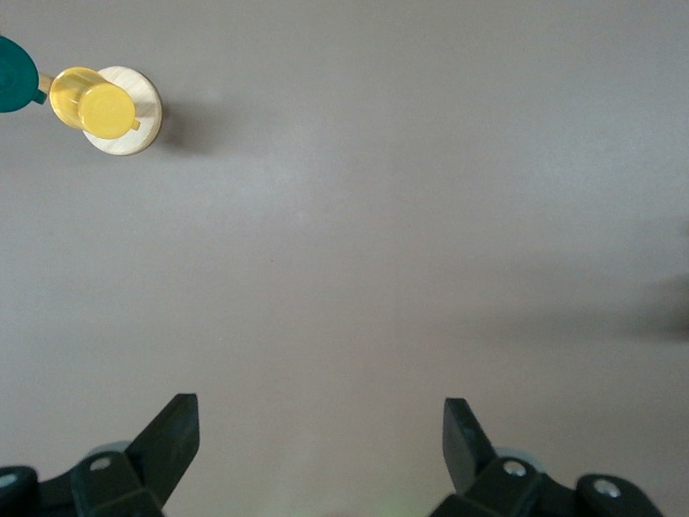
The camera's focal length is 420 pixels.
Prompt: What is the depth value of the spot at pixel (x=51, y=381)? Tell me briefly.
Response: Somewhere near 0.713m.

Prompt: What is the depth value of the spot at pixel (x=6, y=377)? Tell me briefly.
Response: Somewhere near 0.720m.

Prompt: What is the depth value of the spot at pixel (x=623, y=462)? Tell me briefly.
Response: Somewhere near 0.639m.

Prompt: What is the depth value of the spot at pixel (x=121, y=103)? Tell me briefly.
Response: Somewhere near 0.503m.

Prompt: What is the depth value of the spot at pixel (x=307, y=108)? Tell me briefly.
Response: Somewhere near 0.618m.

Prompt: What is the depth value of the spot at pixel (x=44, y=400)? Tell me briefly.
Response: Somewhere near 0.719m.

Prompt: What is the true 3D distance from the spot at pixel (x=307, y=108) to the spot at pixel (x=44, y=400)? Tell me briefly.
Response: Approximately 0.669m.

